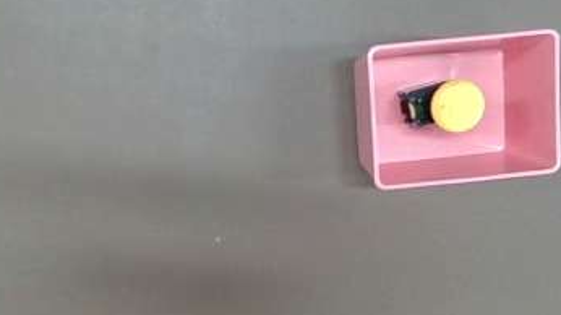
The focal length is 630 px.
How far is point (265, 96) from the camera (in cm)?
54.0
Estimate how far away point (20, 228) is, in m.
0.555
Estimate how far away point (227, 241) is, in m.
0.558
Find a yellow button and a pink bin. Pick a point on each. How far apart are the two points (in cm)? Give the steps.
Yellow button: pixel (458, 101), depth ≈ 45.8 cm
Pink bin: pixel (516, 65), depth ≈ 51.4 cm
Gap in the image plane ≈ 8.1 cm
Depth gap = 51.4 − 45.8 = 5.6 cm
Distance = √(gap in the image plane² + depth gap²) = √(8.1² + 5.6²) = 9.8 cm
